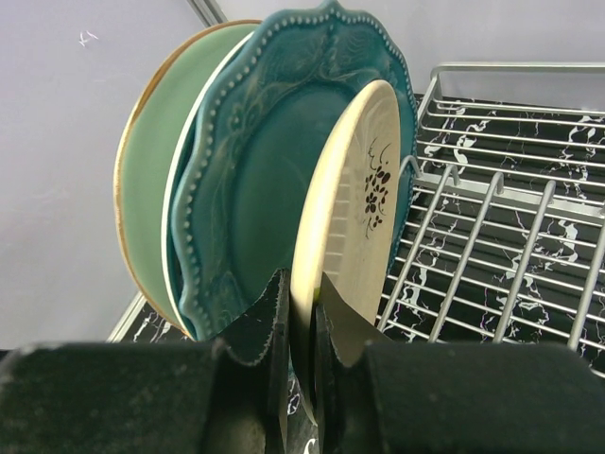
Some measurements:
Between the rack at (501, 254) and the teal plate at (266, 170), the distance is 35.9 cm.
Between the surface at (295, 328) and the cream plate at (355, 207), the distance is 10.1 cm.
Between the surface at (440, 328) and the surface at (143, 300), the distance is 47.5 cm.
Between the surface at (191, 133) and the surface at (269, 262), the distance is 7.9 cm.
Between the surface at (372, 149) and the surface at (46, 16), the distance is 52.1 cm.
From where the picture was taken, the surface at (143, 300) is about 62.4 cm away.
The cream plate at (355, 207) appears at a camera distance of 19.9 cm.
